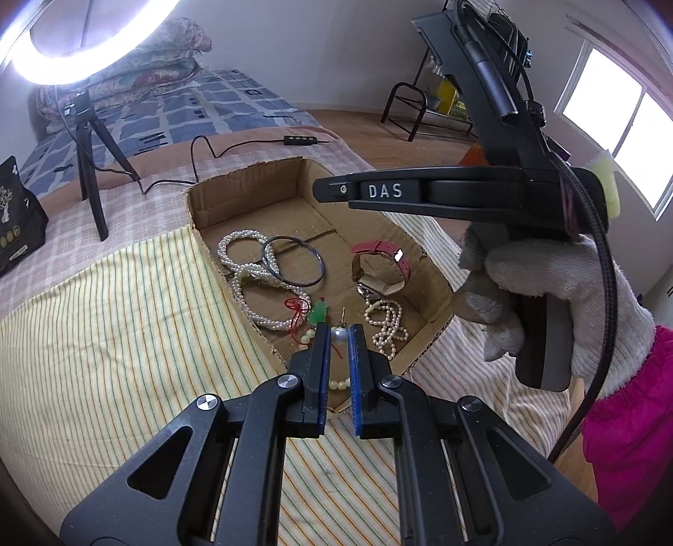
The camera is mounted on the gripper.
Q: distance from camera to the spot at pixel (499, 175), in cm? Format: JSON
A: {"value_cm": 6.8}
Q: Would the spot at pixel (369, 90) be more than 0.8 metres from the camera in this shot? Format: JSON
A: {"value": true}
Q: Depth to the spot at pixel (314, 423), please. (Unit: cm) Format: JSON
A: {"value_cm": 6.4}
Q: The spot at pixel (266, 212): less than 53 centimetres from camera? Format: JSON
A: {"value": true}
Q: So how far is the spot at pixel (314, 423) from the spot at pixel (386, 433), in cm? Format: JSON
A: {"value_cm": 2.2}
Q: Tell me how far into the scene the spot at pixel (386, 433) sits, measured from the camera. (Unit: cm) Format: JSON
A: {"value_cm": 6.5}
